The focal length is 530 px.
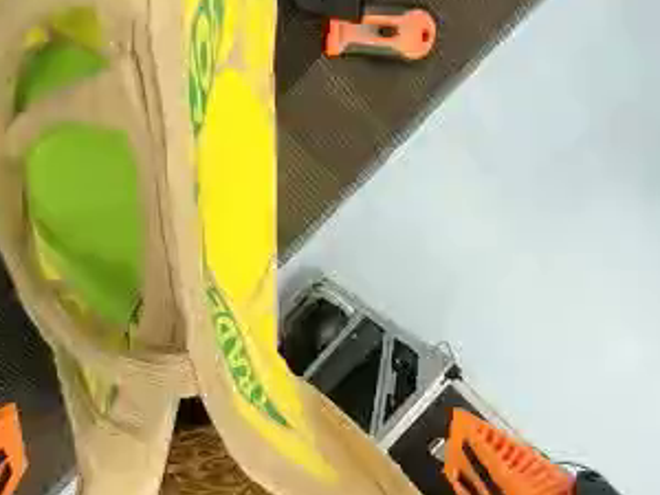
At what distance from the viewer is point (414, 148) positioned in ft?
4.200

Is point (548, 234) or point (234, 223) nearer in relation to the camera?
point (234, 223)

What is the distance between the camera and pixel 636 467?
1846 mm

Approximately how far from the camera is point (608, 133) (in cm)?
147.6

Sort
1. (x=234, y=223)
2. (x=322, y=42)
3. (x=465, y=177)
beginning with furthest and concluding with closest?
(x=465, y=177)
(x=322, y=42)
(x=234, y=223)

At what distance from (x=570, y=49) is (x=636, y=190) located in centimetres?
43.1

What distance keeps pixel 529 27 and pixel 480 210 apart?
0.410 m

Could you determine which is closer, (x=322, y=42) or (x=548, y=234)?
(x=322, y=42)

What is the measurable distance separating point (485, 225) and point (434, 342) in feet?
1.043

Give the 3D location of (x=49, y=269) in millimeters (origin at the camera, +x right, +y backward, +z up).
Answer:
(-197, -342, -15)

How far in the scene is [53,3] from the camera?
0.646 feet

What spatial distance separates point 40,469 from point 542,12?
1.364 metres

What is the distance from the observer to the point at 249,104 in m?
0.373

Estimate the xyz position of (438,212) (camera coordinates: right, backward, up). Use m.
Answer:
(0.251, -1.340, 0.077)

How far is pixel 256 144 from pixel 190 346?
8.86 inches

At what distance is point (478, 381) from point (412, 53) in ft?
3.867

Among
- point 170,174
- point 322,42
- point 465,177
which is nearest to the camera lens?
point 170,174

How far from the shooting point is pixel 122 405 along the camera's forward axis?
207 millimetres

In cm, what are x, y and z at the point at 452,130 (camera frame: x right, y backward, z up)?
(26.9, -130.7, 25.9)

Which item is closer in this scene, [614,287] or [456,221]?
[456,221]

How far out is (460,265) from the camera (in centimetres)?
139.6

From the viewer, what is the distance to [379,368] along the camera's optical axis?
894mm

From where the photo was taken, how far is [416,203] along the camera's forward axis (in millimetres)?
1311
